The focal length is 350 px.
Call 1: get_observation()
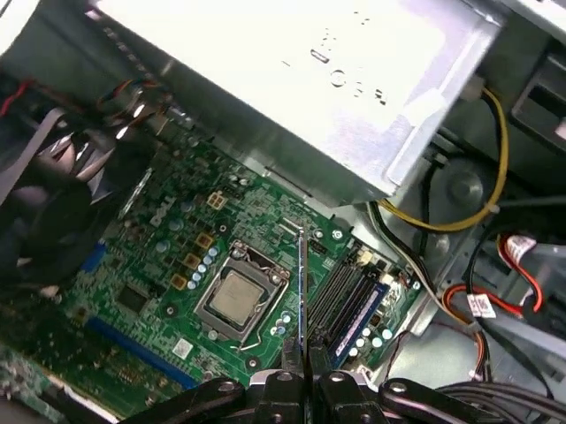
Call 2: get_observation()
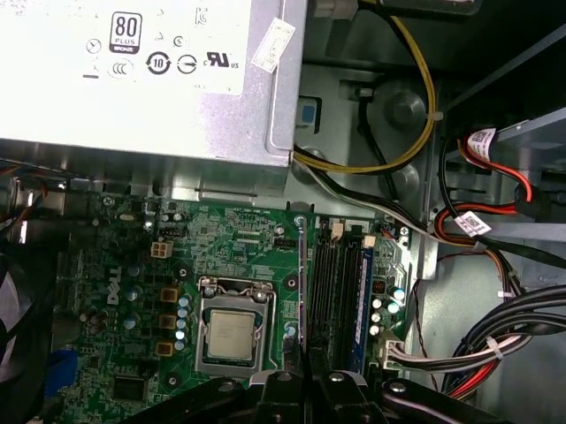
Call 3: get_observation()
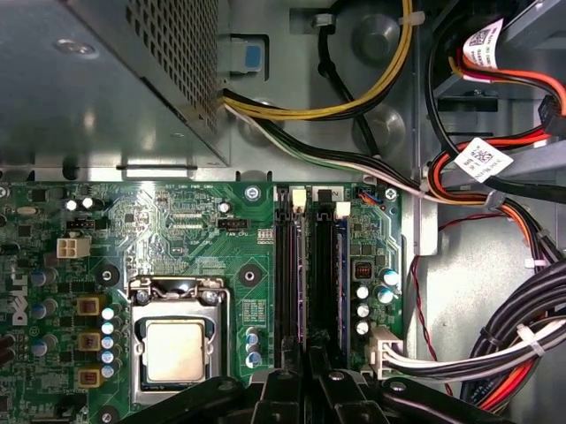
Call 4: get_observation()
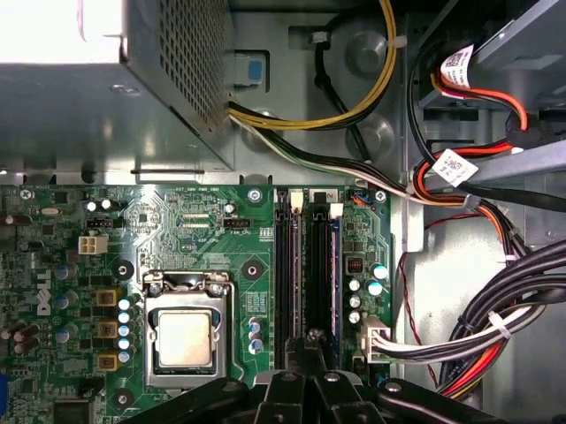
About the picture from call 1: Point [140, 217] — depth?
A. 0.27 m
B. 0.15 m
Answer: A. 0.27 m
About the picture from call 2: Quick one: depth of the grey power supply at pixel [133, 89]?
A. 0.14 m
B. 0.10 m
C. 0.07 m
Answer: B. 0.10 m
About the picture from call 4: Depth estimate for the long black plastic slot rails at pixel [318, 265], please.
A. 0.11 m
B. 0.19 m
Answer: B. 0.19 m
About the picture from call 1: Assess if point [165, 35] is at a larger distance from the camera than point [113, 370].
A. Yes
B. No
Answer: B. No
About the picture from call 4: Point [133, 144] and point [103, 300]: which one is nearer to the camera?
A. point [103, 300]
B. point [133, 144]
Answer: B. point [133, 144]
